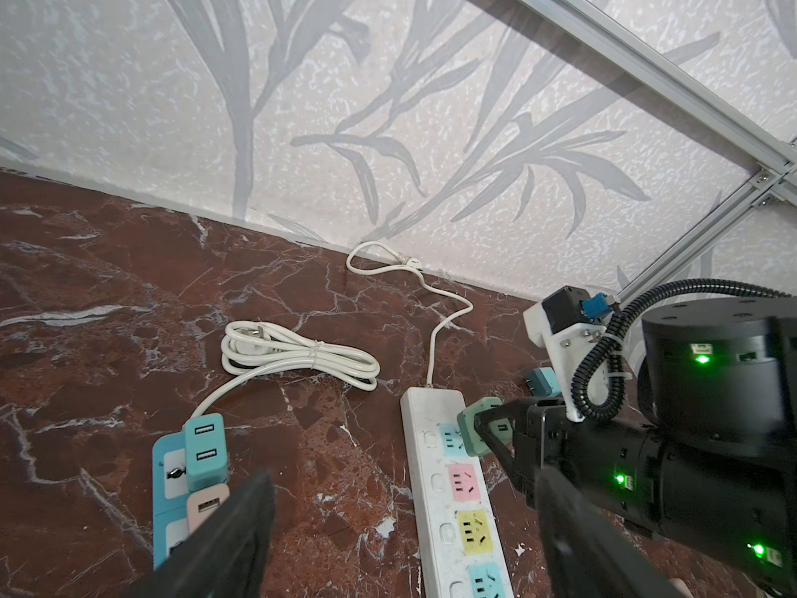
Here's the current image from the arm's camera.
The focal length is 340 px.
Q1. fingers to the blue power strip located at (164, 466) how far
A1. approximately 270 mm

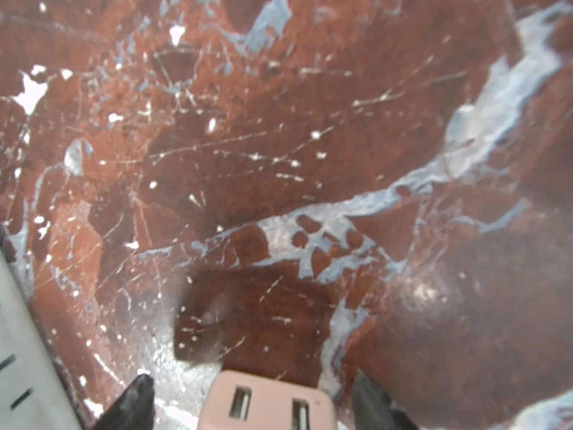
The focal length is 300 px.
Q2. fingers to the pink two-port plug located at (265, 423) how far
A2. approximately 13 mm

